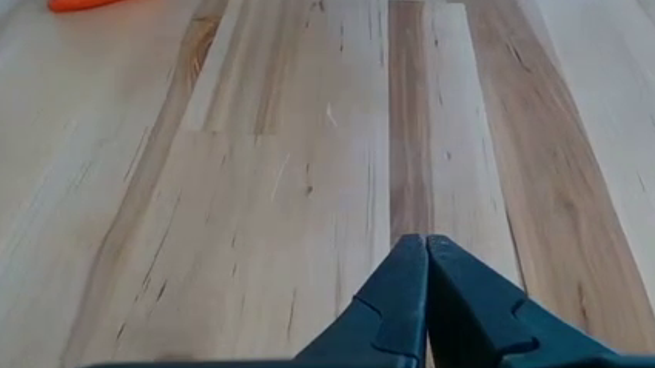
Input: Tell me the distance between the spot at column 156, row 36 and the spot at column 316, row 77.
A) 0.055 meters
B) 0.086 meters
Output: B
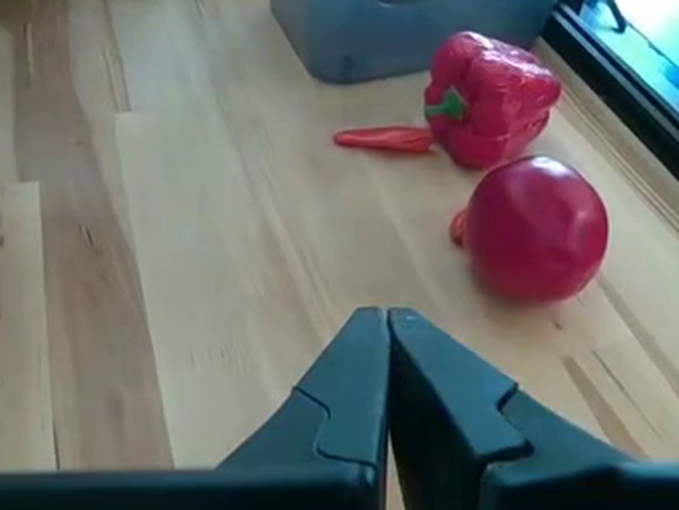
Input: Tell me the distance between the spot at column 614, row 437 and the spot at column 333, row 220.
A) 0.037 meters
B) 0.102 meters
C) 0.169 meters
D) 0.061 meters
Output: C
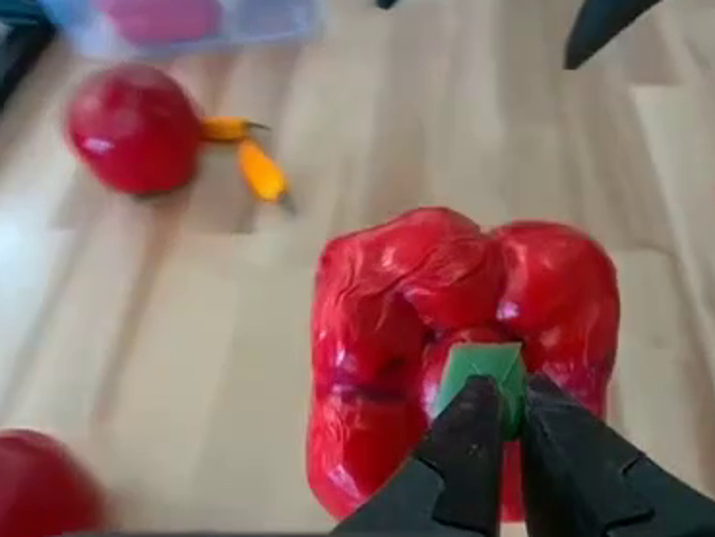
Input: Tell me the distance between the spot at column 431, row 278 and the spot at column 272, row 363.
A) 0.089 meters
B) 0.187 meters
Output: B
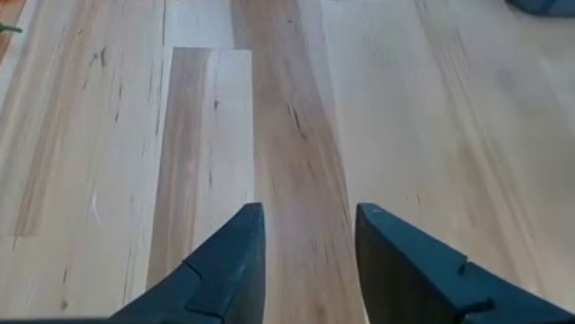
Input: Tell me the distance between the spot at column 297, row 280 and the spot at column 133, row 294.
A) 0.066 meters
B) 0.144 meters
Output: A
